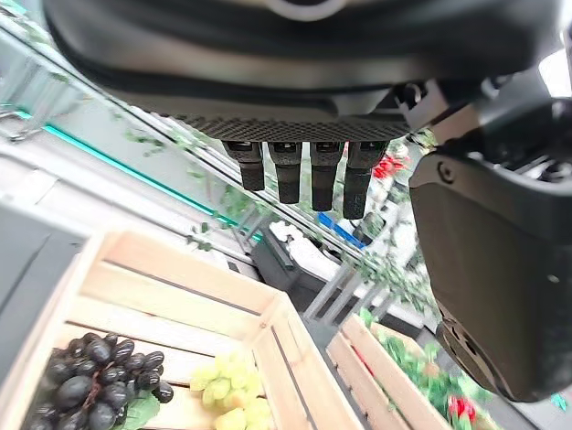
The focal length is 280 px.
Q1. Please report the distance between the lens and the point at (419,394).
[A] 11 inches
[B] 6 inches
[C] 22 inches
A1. [C] 22 inches

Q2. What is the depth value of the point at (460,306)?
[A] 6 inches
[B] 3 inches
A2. [B] 3 inches

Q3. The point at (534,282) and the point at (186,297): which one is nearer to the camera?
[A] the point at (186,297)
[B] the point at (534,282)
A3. [B] the point at (534,282)

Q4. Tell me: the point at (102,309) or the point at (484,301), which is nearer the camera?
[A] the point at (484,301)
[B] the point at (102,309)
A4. [A] the point at (484,301)

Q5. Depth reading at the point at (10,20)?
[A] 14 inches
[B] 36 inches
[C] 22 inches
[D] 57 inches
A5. [C] 22 inches

